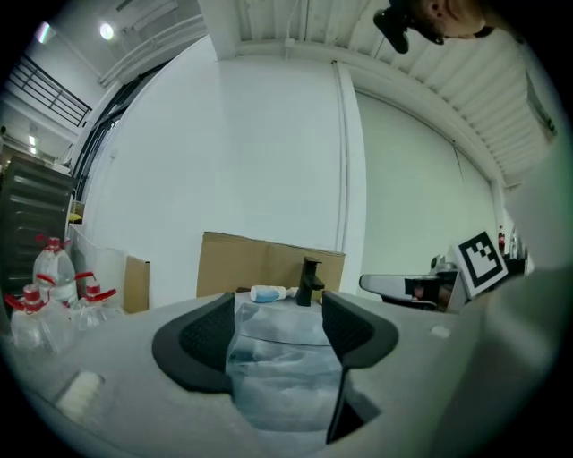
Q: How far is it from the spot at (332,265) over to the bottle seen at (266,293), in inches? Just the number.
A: 11.1
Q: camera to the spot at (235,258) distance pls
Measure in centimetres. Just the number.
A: 52.3
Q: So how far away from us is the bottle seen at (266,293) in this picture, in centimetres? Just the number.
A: 40.9
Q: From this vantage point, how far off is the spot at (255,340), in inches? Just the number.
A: 14.6
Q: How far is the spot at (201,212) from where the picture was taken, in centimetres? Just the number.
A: 57.7
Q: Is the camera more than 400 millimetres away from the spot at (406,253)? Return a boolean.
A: true
